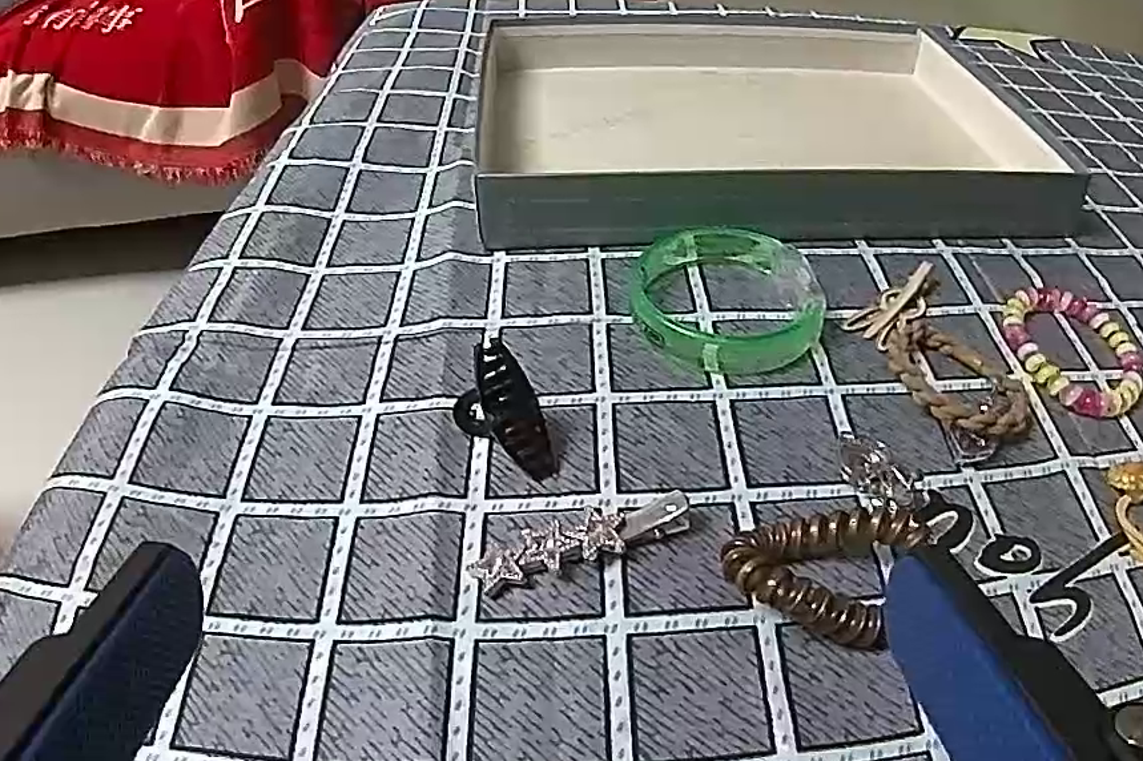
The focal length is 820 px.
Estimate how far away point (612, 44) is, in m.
0.501
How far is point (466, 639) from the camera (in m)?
0.204
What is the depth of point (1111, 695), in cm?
16.9
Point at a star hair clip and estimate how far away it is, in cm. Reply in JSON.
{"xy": [587, 535], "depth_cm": 22.8}
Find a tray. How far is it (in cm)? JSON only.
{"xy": [610, 133], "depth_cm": 42.5}
